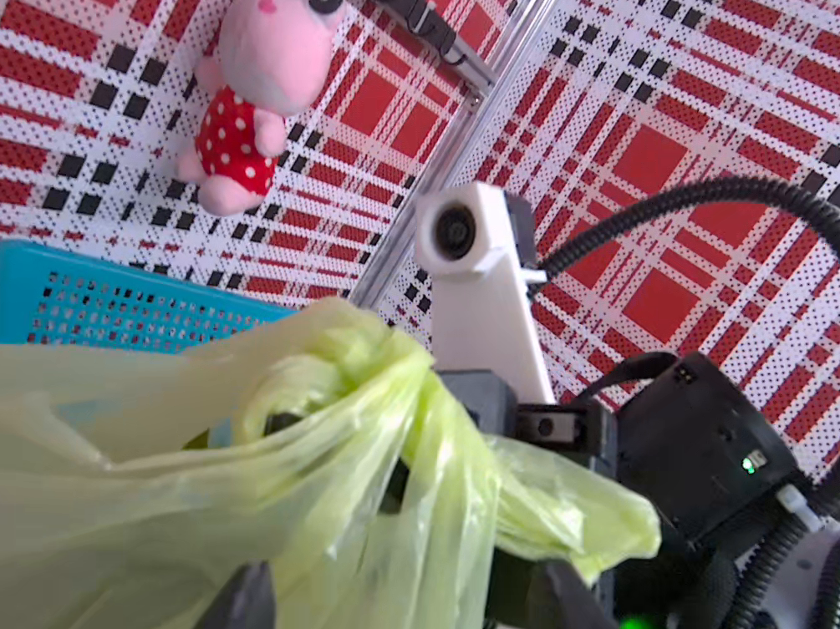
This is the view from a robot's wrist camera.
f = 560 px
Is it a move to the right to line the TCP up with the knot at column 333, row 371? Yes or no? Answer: no
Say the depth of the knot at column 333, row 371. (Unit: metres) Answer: 0.140 m
